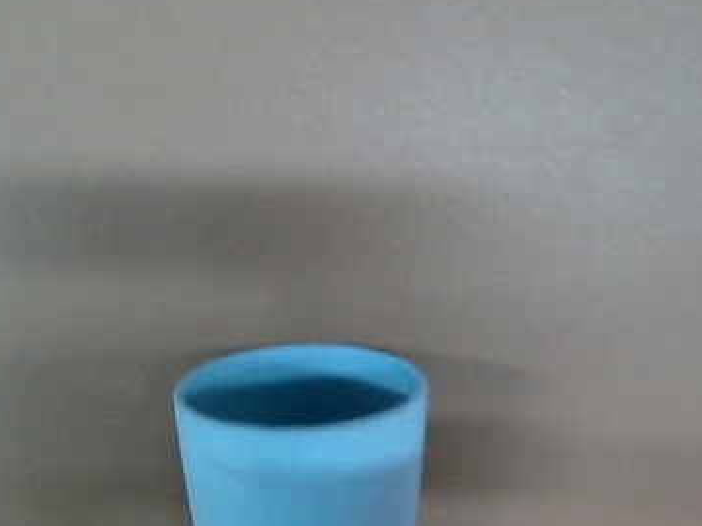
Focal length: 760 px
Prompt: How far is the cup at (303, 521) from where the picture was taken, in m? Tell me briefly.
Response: Roughly 0.212 m from the viewpoint.

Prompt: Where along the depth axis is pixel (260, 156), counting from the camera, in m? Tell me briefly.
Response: 0.264 m.

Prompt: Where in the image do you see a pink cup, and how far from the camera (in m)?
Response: I don't see any pink cup in this image.

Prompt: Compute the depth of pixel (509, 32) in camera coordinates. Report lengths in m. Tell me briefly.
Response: Maybe 0.253 m.

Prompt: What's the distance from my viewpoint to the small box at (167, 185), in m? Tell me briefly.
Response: The camera can't see the small box from here.

